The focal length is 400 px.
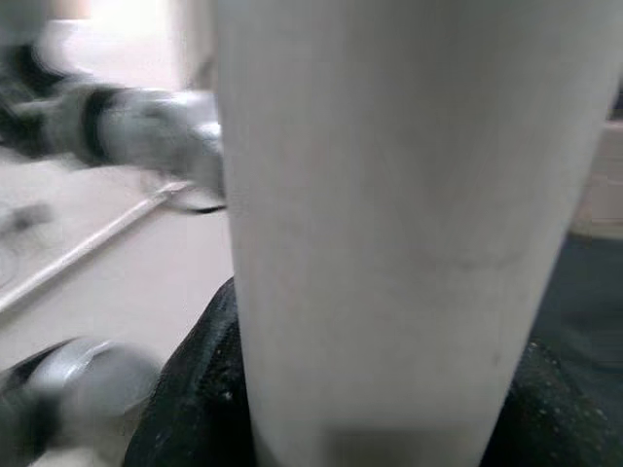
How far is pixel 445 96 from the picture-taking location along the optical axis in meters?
0.043

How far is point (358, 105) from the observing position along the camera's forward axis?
0.146ft

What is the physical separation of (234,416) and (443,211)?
42 mm

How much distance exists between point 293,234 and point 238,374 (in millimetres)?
25

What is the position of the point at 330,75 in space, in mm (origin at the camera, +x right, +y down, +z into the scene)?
(2, -17, 45)

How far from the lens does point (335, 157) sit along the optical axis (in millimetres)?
47

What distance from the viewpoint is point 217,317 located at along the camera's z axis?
0.071 metres

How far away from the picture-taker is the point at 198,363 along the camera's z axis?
0.063 meters

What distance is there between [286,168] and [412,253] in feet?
0.063

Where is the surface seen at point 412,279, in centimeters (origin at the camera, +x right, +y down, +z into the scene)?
(1.3, 0.7, 5.1)

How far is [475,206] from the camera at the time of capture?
0.160 ft

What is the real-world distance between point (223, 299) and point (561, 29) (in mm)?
66

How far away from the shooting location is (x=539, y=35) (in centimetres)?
4.2

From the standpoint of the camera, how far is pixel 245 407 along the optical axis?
0.060m

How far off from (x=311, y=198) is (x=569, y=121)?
0.108ft

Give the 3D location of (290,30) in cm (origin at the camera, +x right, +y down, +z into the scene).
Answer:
(-0.2, -2.2, 4.4)

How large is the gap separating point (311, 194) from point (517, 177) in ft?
0.083

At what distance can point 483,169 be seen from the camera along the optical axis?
0.047 m
